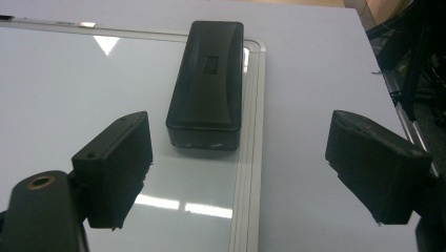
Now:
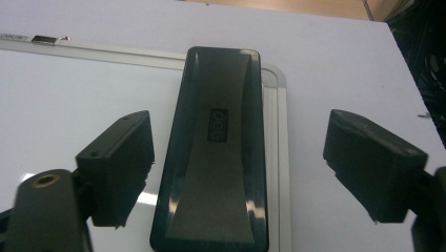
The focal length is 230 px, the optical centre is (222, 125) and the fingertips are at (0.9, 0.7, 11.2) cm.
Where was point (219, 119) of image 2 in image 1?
[212, 62]
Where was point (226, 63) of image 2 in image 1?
[218, 30]
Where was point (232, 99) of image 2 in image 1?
[222, 51]
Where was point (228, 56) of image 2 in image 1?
[220, 25]
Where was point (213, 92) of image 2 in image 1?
[208, 47]
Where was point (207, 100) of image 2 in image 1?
[204, 51]
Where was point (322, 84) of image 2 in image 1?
[297, 53]
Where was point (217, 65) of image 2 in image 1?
[211, 32]
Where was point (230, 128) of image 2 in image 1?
[219, 66]
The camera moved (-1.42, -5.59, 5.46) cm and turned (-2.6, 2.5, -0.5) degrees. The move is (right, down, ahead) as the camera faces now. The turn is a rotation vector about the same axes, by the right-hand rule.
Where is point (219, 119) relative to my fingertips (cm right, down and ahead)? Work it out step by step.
Match in image 1: (212, 62)
Lens distortion: small
With the camera's turn undone = (212, 62) rotated by (2.6, -2.5, 0.5) degrees = (202, 50)
Parallax in y = 50 - 119 = -69 px
Pixels from centre = 50 - 125 = -75 px
Depth = (focal length * move down - pixels from centre * move ahead) / parallax = (230 * (-5.59) - (-75) * 5.46) / (-69) = (-1285.7 - (-409.5)) / (-69) = -876.2 / (-69) = 12.7 cm
Right of the camera = (x - centre x) * depth / focal length = (219 - 222) * 12.7 / 230 = -0.2 cm
Down from the camera = (y - centre y) * depth / focal length = (119 - 125) * 12.7 / 230 = -0.3 cm
From the fingertips = (right, down, depth) - fingertips = (-0.2, -0.3, 12.7) - (0.9, 0.7, 11.2) = (-1.1, -1.0, 1.5) cm
Between the fingers? no
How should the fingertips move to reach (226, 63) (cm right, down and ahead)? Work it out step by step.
Match in image 1: (218, 30)
Lens distortion: small
With the camera's turn undone = (218, 30) rotated by (2.6, -2.5, 0.5) degrees = (209, 17)
Parallax in y = 17 - 63 = -46 px
Pixels from centre = 17 - 125 = -108 px
Depth = (focal length * move down - pixels from centre * move ahead) / parallax = (230 * (-5.59) - (-108) * 5.46) / (-46) = (-1285.7 - (-589.68)) / (-46) = -696.02 / (-46) = 15.1 cm
Right of the camera = (x - centre x) * depth / focal length = (226 - 222) * 15.1 / 230 = 0.3 cm
Down from the camera = (y - centre y) * depth / focal length = (63 - 125) * 15.1 / 230 = -4.1 cm
From the fingertips = (right, down, depth) - fingertips = (0.3, -4.1, 15.1) - (0.9, 0.7, 11.2) = (-0.6, -4.8, 3.9) cm
Between the fingers? no
